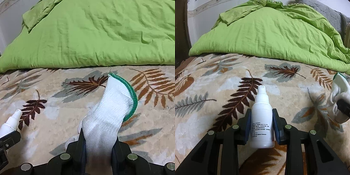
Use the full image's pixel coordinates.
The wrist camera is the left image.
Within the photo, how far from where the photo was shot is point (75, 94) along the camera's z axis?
304 mm

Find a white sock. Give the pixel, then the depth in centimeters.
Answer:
[109,113], 10.2 centimeters

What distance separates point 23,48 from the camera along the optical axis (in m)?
0.497

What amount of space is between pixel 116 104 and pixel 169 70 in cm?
27.7

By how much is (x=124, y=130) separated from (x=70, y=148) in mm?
125

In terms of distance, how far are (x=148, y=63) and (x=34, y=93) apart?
0.323 metres

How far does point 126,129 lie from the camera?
188 mm

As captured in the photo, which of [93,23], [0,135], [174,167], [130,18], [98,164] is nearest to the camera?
[174,167]

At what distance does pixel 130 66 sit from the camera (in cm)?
35.0

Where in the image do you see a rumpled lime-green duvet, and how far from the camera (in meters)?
[120, 30], 0.397 meters

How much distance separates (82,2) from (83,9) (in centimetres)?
5.3

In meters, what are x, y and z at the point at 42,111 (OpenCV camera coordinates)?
(-0.103, 0.052, 0.276)

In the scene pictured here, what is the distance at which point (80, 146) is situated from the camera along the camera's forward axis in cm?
8.6

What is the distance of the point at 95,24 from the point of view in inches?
16.89

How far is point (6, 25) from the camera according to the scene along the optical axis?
87.9 cm

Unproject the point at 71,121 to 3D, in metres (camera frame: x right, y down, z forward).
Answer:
(-0.030, 0.062, 0.231)

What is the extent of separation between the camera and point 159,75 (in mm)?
287

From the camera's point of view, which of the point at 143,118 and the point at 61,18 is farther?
the point at 61,18

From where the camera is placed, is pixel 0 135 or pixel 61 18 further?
pixel 61 18
